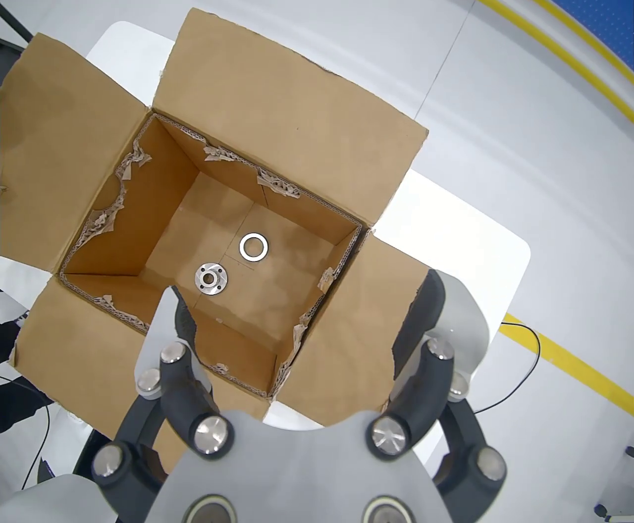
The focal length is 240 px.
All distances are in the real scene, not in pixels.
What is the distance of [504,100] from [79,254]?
1821mm

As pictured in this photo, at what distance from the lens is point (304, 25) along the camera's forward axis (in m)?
1.154

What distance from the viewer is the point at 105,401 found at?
0.834ft

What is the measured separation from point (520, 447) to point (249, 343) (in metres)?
1.471

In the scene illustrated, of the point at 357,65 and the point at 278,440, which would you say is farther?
the point at 357,65

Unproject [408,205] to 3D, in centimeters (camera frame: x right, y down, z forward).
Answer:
(18.7, -11.0, 45.9)

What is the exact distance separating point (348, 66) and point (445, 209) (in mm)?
1121

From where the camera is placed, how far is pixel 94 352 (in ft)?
0.851

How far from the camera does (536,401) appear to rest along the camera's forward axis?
1081mm

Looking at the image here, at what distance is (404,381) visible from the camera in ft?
0.237

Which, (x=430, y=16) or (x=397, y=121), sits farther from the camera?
(x=430, y=16)

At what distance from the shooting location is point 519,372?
1.080 meters

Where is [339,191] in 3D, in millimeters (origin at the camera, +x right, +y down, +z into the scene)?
(33, -84, 285)

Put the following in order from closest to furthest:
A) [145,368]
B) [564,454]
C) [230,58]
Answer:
1. [145,368]
2. [230,58]
3. [564,454]

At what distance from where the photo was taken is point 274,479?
0.174 ft

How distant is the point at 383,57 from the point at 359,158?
133.1cm

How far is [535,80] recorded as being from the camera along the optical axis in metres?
1.208
